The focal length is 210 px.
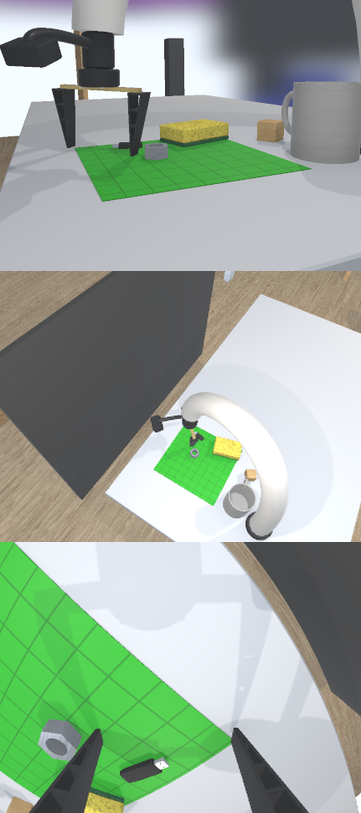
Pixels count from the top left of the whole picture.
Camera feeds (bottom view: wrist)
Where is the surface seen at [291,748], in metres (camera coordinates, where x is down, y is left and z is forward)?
(0.081, -0.121, 0.202)

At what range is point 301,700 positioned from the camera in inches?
6.75

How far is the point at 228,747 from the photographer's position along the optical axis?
0.186 meters

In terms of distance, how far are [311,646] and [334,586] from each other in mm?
559

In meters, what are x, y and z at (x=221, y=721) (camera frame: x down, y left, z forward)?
(0.037, -0.033, 0.170)

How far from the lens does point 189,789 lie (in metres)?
0.213

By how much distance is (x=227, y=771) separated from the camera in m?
0.204

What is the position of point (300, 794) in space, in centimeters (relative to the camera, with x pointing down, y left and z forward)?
(19.1, -19.1, 26.7)

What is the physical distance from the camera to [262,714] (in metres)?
0.172

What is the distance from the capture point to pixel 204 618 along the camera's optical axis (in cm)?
13.0

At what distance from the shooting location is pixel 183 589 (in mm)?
120

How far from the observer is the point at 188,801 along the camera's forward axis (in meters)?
0.226

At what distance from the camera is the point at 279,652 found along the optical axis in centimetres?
14.7
